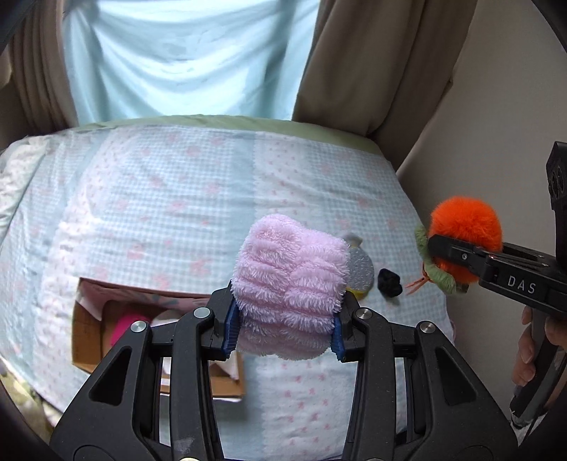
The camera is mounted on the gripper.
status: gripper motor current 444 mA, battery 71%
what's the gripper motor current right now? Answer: 444 mA
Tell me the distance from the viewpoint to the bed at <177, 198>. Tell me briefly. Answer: Seen from the camera, the bed at <177, 198> lies at a depth of 507 mm.
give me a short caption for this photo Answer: two black grippers handle fuzzy, colorful items over a bed with an open box on it.
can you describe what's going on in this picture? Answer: a black gripper is holding a fluffy pink item above a bed with a pale patterned cover. there's an open cardboard box with some things in it on the left, and a second gripper on the right has something fuzzy and orange. curtains hang at the back of the room.
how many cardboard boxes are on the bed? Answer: just one
